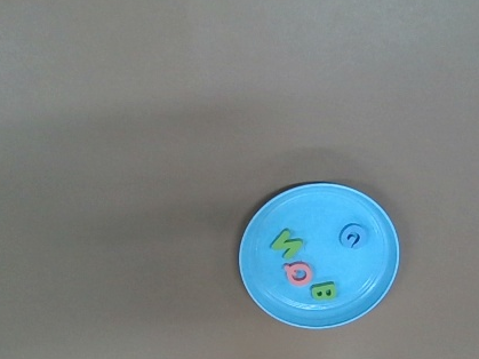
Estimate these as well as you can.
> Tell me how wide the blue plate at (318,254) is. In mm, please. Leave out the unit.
198
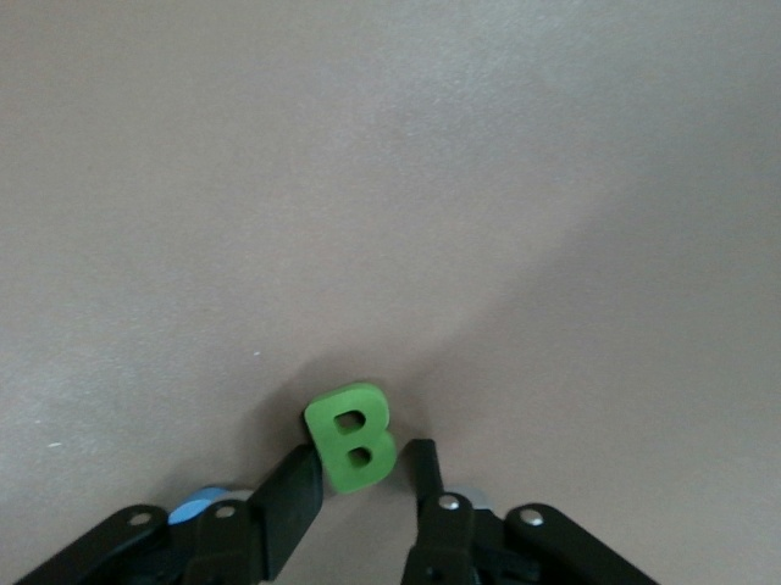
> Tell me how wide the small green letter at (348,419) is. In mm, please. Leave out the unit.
23
